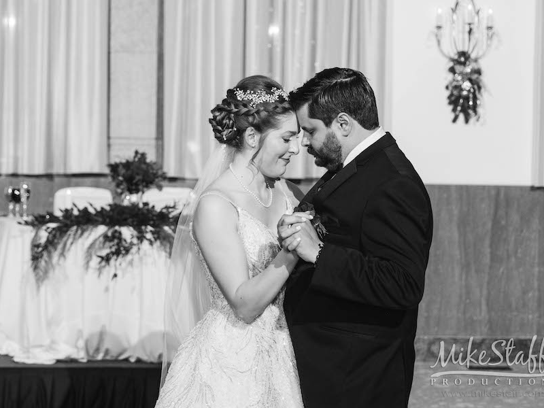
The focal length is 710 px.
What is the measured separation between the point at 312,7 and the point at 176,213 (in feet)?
8.18

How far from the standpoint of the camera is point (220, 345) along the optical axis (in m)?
2.17

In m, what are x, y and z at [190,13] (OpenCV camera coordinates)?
(-0.70, -1.65, 6.12)

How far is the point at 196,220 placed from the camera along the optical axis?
2.18 meters

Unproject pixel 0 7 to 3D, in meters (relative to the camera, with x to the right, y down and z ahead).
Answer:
(-2.40, -1.73, 6.20)

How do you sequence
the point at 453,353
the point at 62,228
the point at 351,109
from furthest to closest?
1. the point at 453,353
2. the point at 62,228
3. the point at 351,109

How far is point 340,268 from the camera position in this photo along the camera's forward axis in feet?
5.82

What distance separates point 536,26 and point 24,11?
4.38m

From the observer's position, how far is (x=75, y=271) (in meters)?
4.49

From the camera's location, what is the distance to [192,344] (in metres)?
2.25

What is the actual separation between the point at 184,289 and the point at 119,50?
4263 mm

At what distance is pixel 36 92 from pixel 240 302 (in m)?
4.74

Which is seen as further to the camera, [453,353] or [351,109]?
[453,353]

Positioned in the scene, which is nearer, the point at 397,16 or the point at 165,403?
the point at 165,403

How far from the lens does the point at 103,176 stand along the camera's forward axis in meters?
6.32

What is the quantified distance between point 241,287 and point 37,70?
479cm

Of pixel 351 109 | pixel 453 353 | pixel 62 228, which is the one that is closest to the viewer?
pixel 351 109

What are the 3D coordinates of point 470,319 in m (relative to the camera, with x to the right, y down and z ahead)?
(1.60, 0.93, 5.71)

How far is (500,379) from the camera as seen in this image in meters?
4.89

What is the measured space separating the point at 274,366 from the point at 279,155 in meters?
0.67

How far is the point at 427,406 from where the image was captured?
4.29 meters

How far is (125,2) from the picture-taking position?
632 cm

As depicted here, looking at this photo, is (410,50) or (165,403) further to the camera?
(410,50)
